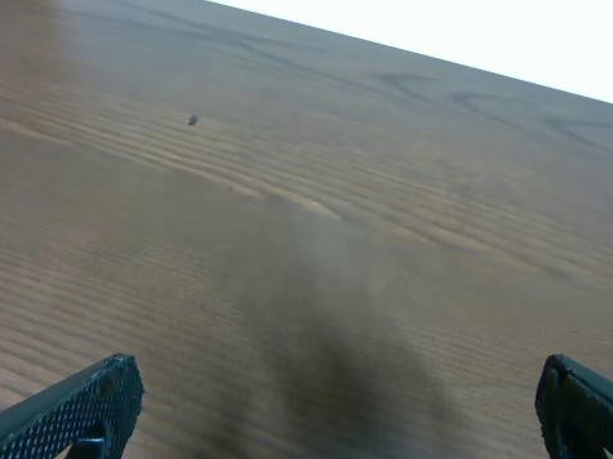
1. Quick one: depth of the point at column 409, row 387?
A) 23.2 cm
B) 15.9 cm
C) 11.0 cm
A
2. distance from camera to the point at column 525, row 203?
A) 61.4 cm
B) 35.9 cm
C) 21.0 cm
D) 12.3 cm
B
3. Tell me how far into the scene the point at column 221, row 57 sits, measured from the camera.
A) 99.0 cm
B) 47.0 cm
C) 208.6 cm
B
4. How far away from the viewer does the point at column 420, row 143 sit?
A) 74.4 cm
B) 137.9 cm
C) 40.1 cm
C
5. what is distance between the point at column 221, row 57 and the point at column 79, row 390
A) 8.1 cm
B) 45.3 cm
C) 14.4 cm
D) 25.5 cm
B
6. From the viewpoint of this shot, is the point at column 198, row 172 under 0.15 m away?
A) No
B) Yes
A
